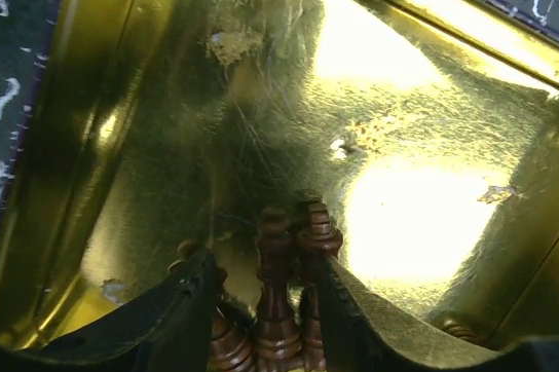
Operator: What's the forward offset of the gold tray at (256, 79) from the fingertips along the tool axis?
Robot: 42 millimetres
